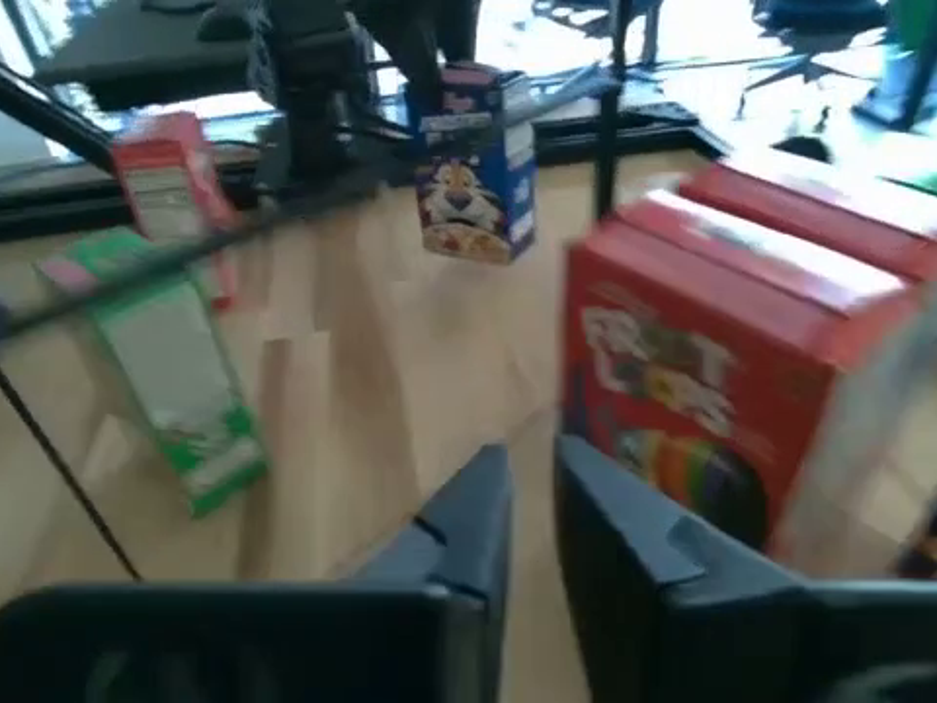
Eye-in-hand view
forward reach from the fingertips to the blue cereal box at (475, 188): 13.6in
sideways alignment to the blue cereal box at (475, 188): 0.4in left
